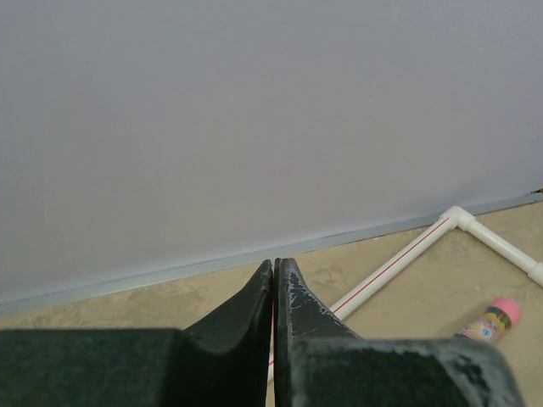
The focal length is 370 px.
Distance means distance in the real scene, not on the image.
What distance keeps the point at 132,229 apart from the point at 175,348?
0.531m

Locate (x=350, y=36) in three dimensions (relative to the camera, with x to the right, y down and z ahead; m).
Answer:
(0.089, -0.187, 0.402)

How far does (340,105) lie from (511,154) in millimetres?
394

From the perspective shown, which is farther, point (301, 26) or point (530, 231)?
point (530, 231)

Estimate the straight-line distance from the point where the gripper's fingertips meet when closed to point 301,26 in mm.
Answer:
317

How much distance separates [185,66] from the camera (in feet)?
1.264

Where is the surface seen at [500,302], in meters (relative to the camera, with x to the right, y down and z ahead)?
(0.343, 0.148, 0.516)

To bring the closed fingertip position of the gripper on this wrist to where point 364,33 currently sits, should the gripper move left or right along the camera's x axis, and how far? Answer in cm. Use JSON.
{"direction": "right", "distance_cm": 10.1}

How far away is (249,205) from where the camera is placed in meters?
0.554

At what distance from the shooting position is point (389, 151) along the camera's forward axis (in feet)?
1.799

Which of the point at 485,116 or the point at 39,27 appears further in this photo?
the point at 485,116

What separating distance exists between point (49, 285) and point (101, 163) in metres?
0.247

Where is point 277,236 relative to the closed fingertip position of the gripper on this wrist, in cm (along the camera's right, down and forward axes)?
(0.8, 3.1, 47.7)

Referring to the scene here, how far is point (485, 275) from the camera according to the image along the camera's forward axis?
59.0 centimetres

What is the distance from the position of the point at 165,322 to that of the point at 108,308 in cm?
9.1

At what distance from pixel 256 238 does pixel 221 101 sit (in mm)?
261

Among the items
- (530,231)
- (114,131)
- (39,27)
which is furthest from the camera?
(530,231)

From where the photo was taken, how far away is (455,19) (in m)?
0.416

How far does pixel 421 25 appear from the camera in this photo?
1.347ft

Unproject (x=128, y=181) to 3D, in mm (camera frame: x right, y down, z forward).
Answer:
(-178, -27, 471)

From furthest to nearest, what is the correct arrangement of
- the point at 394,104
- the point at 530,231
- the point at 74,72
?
the point at 530,231
the point at 394,104
the point at 74,72

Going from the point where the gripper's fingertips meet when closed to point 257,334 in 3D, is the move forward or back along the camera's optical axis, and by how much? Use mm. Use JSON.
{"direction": "back", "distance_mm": 73}

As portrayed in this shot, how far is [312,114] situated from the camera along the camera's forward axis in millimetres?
466

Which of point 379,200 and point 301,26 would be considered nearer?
point 301,26

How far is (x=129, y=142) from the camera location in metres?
0.432

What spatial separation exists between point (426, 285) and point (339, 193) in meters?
0.207

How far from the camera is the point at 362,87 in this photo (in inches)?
17.88
